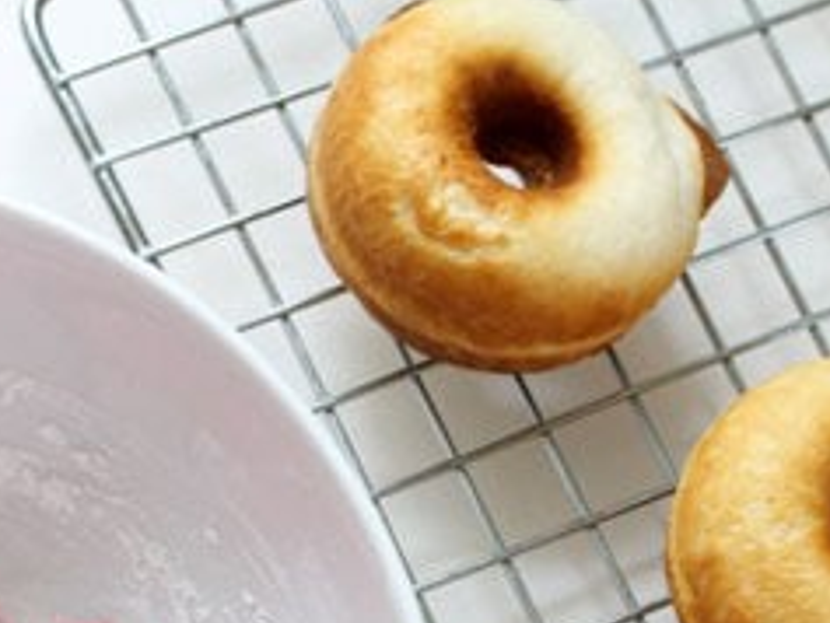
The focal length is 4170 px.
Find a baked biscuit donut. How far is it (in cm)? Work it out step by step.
Position in the image: (506, 180)
Edges: (327, 106), (688, 257)
Size in pixels = √((688 − 327)² + (257 − 106)²) = 391 px
Actual size ≈ 5.4 cm
Distance = focal length × actual size / size in pixels = 4170 × 5.4 / 391 = 57.6 cm
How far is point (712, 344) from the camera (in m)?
0.61
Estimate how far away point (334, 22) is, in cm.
61.2
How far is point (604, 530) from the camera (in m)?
0.61
